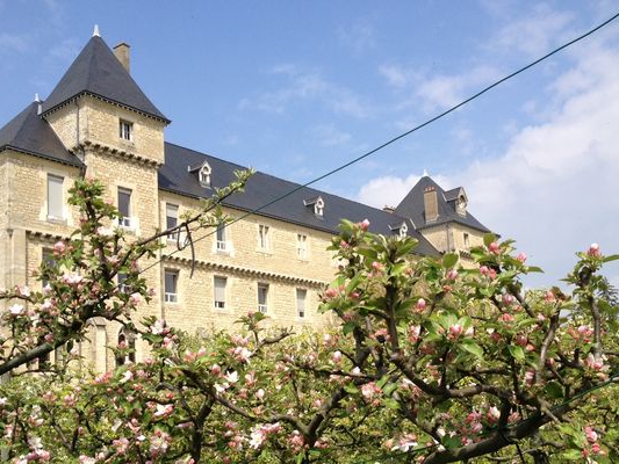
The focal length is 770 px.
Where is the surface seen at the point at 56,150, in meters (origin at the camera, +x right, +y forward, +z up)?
(-9.45, 28.89, 3.06)

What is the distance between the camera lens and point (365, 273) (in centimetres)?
367

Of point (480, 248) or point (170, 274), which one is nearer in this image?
point (480, 248)

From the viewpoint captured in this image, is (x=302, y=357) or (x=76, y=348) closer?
(x=302, y=357)

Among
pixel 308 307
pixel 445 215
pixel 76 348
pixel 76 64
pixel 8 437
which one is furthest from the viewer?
pixel 445 215

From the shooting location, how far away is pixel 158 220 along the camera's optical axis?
103 feet

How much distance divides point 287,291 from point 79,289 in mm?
32983

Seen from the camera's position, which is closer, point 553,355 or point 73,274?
point 553,355

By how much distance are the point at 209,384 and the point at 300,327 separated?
33767mm

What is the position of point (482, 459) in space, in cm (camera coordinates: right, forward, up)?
(132, 592, -174)

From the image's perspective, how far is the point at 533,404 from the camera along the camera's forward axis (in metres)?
3.90

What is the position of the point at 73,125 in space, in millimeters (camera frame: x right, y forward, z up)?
(-8980, 29464, 4047)

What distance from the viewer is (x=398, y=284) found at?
3513 millimetres

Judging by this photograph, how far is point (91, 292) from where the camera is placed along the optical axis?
17.1ft

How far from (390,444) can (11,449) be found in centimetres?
312

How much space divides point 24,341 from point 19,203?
74.7ft

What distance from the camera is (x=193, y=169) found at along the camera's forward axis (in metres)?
35.6

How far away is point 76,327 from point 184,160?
104 feet

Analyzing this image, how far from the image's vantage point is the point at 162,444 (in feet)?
16.8

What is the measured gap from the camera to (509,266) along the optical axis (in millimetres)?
3936

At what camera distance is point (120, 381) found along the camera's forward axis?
480 cm

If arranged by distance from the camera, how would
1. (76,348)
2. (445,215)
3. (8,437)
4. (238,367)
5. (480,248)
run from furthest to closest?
(445,215) > (76,348) > (8,437) > (238,367) > (480,248)

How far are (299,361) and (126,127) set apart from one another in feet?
89.8
